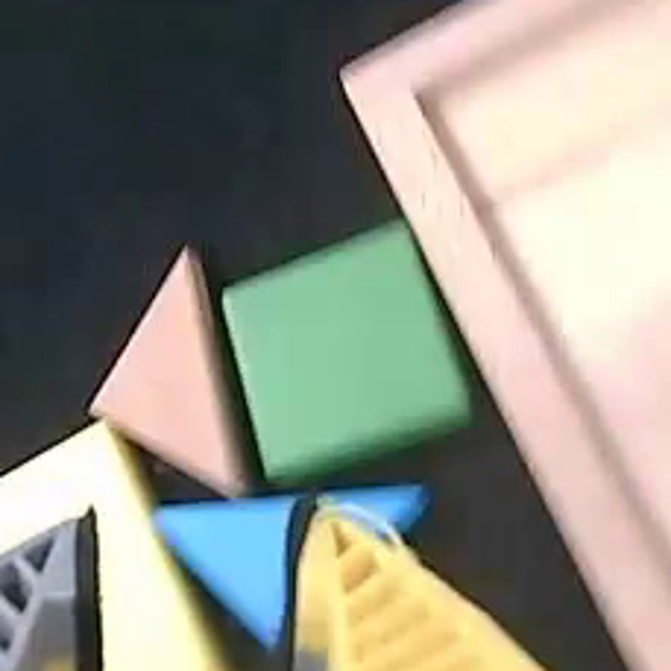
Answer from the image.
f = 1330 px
Would cropping away the left half of this picture keep the blue triangle seen at 232,555 in view?
no
If the photo is cropped starting at the upper edge, would the blue triangle seen at 232,555 be removed before the green square?
no
In a y-up frame laid over the photo, is the y component of the offset vector from the green square toward the blue triangle seen at 232,555 positive or negative?
negative
Approaching the green square to sweep it apart from the pink triangle seen at 174,394: come at it from the left or right, in camera terms?
left
In a mirrored copy of this image, which would be further left, the blue triangle seen at 232,555 or the green square?
the green square
